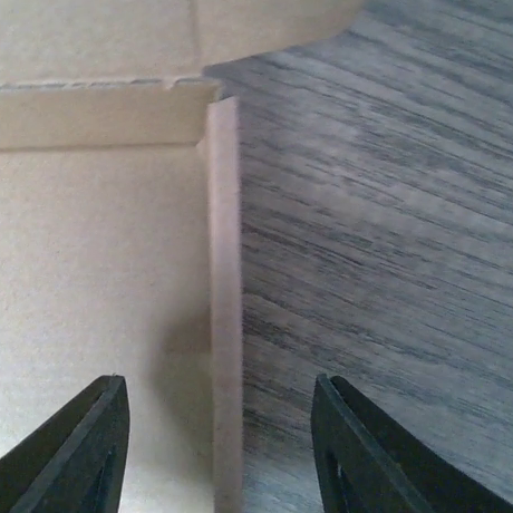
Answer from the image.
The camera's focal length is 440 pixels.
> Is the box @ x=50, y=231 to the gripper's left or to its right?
left
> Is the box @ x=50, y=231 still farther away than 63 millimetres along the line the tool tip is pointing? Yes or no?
no
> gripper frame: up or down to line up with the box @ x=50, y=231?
up
